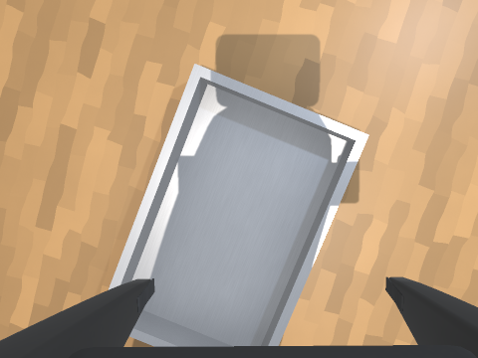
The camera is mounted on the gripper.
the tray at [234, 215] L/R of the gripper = left
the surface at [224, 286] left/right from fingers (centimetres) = left 3
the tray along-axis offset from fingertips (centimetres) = 14
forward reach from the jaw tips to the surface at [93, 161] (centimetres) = 14
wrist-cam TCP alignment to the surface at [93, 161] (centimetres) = left 13, up 4
